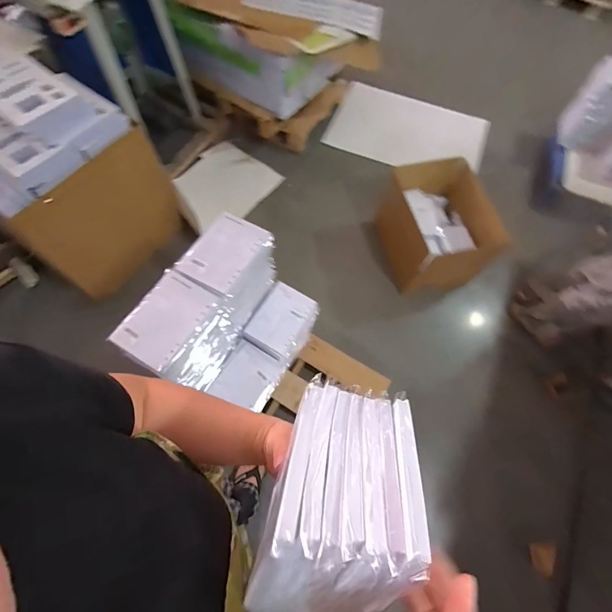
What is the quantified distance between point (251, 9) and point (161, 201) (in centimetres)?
114.5

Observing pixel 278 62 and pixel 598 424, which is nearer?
pixel 598 424

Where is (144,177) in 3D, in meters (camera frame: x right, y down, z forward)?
(-0.664, -0.527, 1.423)

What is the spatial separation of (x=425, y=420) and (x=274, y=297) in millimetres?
1214

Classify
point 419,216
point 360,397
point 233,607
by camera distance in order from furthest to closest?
point 419,216 → point 360,397 → point 233,607

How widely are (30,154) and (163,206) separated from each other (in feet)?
1.663

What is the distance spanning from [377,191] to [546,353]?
111.5 cm

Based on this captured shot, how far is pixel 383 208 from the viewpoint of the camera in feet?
5.949

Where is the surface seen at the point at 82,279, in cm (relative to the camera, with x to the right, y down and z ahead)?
(-104.5, -12.6, 162.1)

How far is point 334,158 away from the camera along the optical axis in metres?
1.972

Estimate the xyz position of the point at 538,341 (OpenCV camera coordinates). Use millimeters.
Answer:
(1036, 161, 1548)

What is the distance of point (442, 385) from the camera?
183.4 cm

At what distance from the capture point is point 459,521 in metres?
1.600

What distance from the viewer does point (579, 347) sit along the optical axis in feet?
4.729

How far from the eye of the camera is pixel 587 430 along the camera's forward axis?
1.404 metres

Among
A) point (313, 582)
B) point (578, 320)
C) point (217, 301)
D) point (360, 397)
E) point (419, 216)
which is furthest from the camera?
point (419, 216)

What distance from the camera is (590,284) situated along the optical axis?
1.222 metres

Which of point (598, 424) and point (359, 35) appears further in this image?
point (359, 35)

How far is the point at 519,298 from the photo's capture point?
1.670 metres

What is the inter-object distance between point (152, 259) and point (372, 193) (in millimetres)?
1167

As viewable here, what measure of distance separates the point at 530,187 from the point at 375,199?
103.5 cm

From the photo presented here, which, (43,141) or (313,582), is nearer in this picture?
(313,582)

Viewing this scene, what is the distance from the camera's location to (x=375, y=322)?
188.6cm
